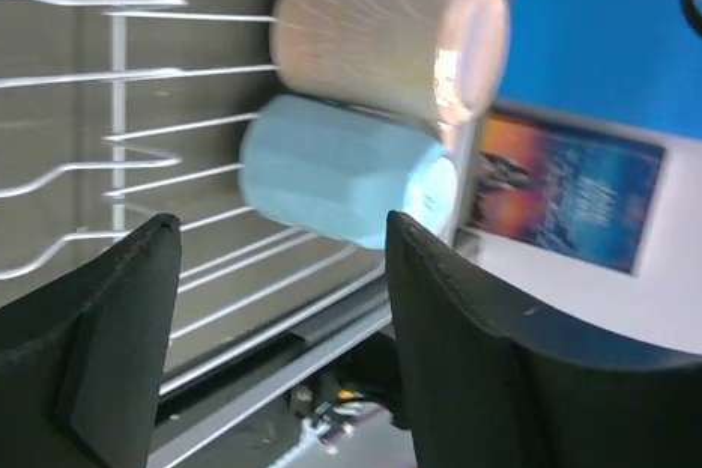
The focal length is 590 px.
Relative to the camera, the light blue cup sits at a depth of thirty-three centimetres.
